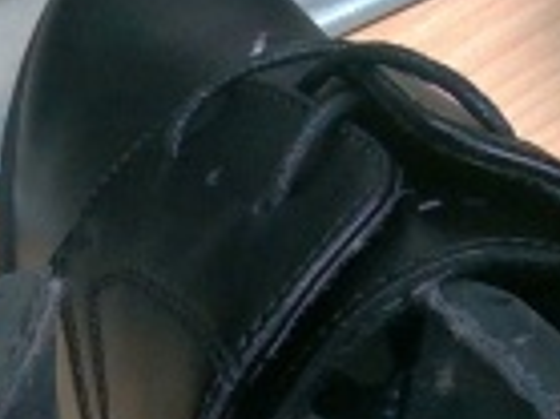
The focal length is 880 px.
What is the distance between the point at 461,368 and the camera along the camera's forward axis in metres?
0.10

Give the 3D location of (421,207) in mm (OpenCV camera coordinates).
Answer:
(18, 0, 120)

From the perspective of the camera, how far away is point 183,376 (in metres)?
0.10

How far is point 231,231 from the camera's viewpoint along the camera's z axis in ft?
0.39

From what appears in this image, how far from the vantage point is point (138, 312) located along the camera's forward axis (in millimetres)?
125

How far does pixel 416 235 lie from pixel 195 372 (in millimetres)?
33

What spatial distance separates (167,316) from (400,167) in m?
0.04

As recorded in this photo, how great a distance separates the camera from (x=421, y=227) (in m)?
0.12

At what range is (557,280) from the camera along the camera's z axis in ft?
0.41

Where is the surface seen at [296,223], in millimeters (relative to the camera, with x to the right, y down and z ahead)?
(2, 2, 111)

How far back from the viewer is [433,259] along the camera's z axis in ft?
0.36

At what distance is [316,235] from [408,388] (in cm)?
2.2

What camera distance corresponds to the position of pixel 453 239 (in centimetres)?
11.6

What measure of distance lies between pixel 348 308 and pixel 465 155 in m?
0.03

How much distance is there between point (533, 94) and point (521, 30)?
31 millimetres

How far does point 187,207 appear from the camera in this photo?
13.2cm

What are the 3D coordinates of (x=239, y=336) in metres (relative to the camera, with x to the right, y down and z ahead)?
(-0.005, 0.014, 0.099)
